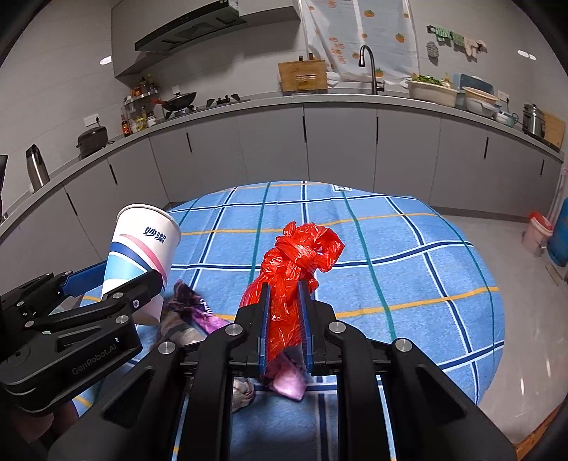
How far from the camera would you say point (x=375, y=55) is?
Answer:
About 1.198 meters.
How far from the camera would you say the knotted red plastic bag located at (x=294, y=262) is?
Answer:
About 0.123 meters.
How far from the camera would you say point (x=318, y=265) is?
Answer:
About 0.128 meters.
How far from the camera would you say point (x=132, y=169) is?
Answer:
About 1.321 meters.
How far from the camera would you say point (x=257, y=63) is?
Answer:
About 1.409 meters.
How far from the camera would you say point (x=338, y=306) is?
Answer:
About 0.221 meters.
